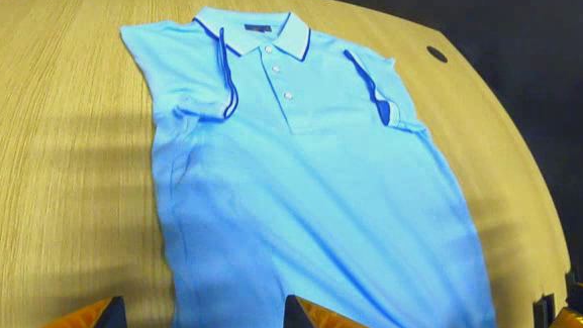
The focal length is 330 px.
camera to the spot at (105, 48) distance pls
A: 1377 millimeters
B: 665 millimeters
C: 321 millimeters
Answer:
C
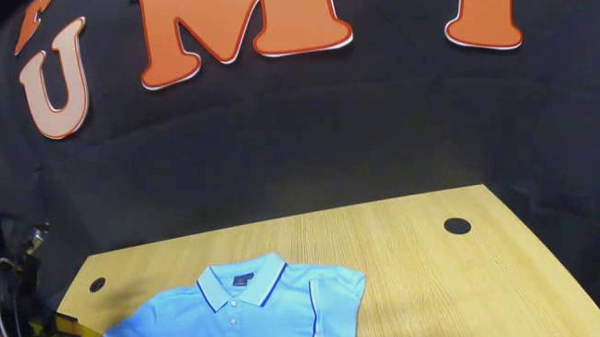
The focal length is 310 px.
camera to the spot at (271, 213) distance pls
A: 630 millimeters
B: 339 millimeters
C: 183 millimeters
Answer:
A
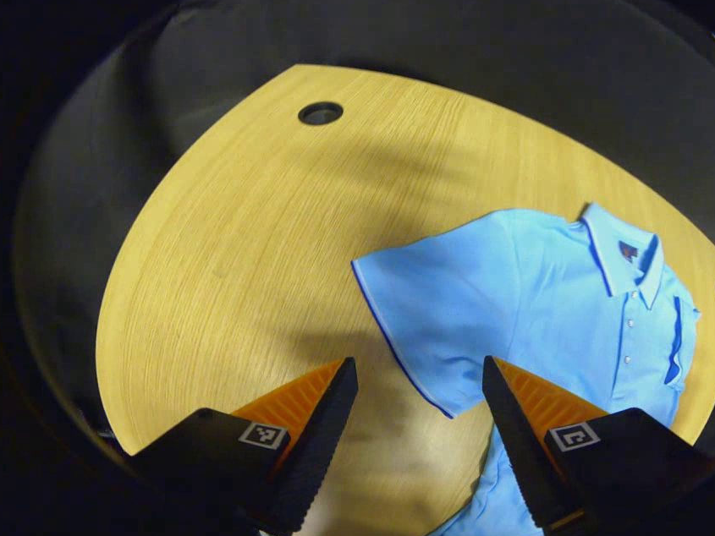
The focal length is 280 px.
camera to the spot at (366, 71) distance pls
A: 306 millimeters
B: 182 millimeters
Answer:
A
